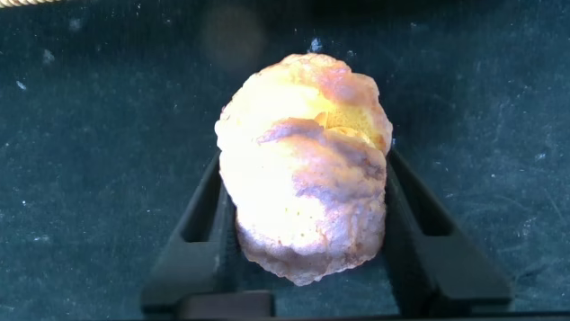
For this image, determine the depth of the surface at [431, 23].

approx. 0.117m

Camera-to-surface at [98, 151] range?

approx. 0.120m

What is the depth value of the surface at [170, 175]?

approx. 0.127m

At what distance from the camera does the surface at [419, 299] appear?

approx. 0.069m

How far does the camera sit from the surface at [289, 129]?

approx. 0.078m

